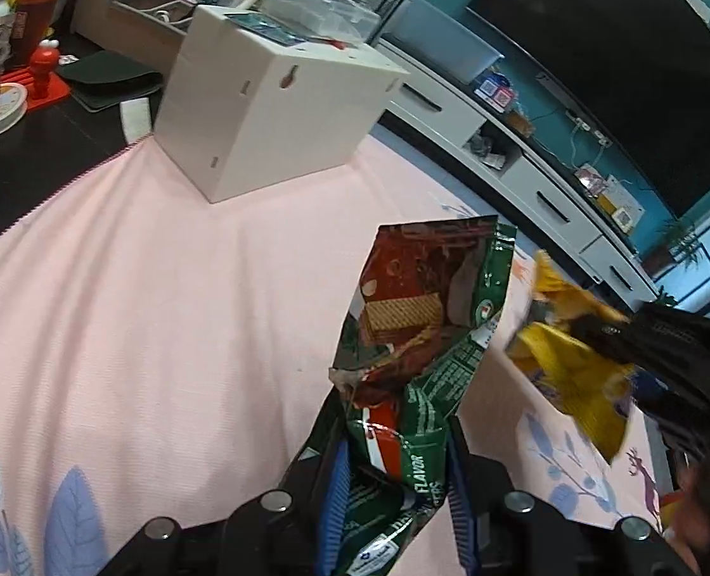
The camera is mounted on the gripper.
Judge whether the point at (x=161, y=83) lies more than 0.14 m away from the camera. Return a boolean.
True

In terms of distance to the camera, which is greater: the white box at (x=272, y=109) or the green wafer wrapper at (x=411, y=381)?
The white box is the farther one.

Given 0.1 m, is the point at (x=305, y=55) nearer the camera than that? Return a boolean.
False

Depth comparison between the pink tablecloth at (x=126, y=306) and the point at (x=667, y=161): which is farther?
Looks like the point at (x=667, y=161).

Out of the point at (x=490, y=121) and the point at (x=628, y=471), which is closer in?
Should be the point at (x=628, y=471).

Estimate the distance between the camera and the point at (x=154, y=190).
Estimated at 0.247 m.

